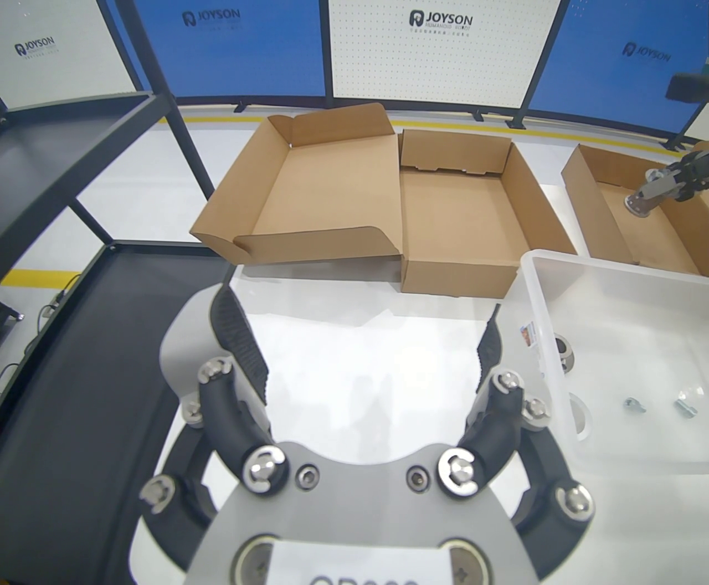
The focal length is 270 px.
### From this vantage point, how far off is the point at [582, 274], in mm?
281

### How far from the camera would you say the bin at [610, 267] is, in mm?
268

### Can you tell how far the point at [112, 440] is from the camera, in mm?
399

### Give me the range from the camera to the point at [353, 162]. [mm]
434

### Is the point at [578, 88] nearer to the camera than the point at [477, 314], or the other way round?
point at [477, 314]

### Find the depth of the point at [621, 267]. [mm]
268

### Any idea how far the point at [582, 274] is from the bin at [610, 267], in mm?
27

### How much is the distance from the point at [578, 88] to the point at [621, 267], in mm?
2249

